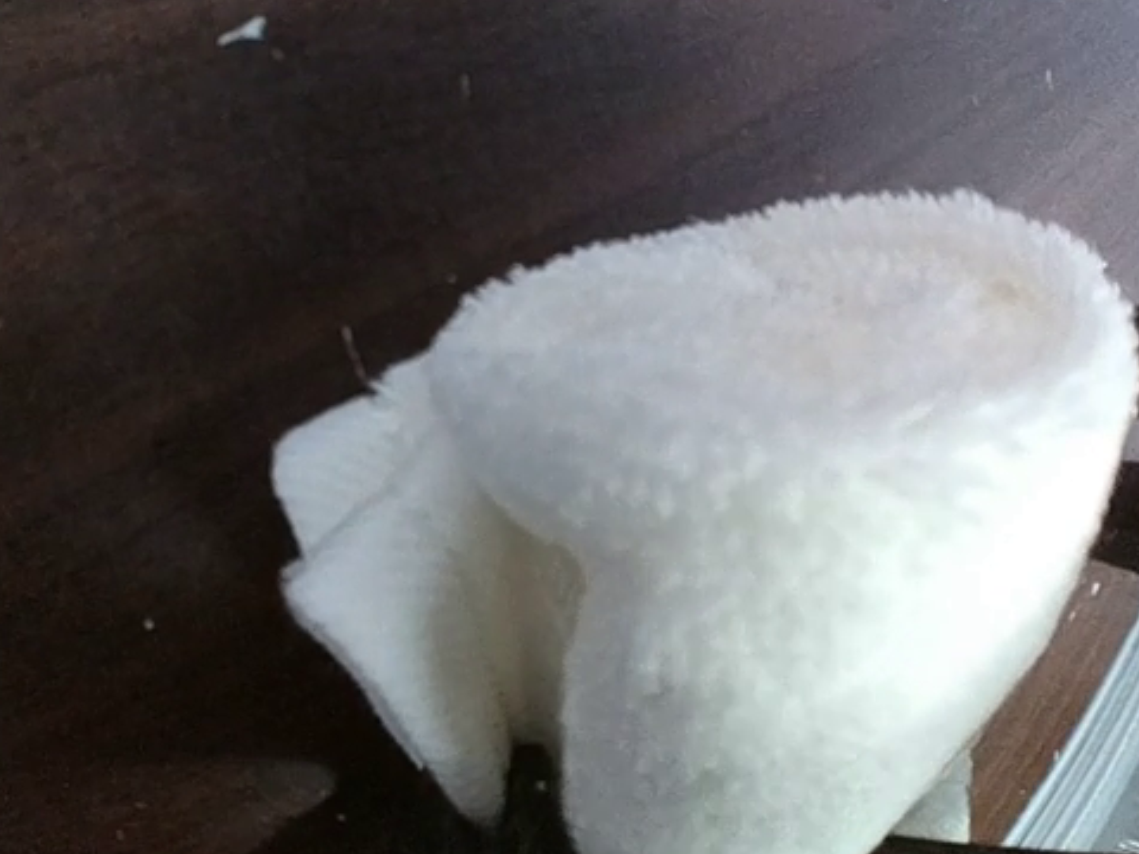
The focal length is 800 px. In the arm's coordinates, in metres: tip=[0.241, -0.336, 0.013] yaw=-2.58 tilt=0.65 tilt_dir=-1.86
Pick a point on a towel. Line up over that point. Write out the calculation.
Towel: at (720, 515)
Where the gripper would land: (464, 762)
Offset right in the picture: about -0.006 m, ignoring height (the point only appears right of the landing spot because of the viewpoint)
Offset up in the picture: about 0.044 m
Picture right, in the arm's axes = (cos(yaw), sin(yaw)) = (cos(-2.58), sin(-2.58)) = (-0.846, -0.533)
Picture up, in the arm's axes = (-sin(yaw), cos(yaw)) = (0.533, -0.846)
Move = offset right * picture right + offset up * picture up = -0.006 * (-0.846, -0.533) + 0.044 * (0.533, -0.846) = (0.029, -0.034) m
Goal = tip + move = (0.241, -0.336) + (0.029, -0.034) = (0.270, -0.370) m
Length of the move = sqrt(0.029^2 + (-0.034)^2) = 0.045 m
Already lined up (within 0.02 m)? 0.045 >= 0.02, so no
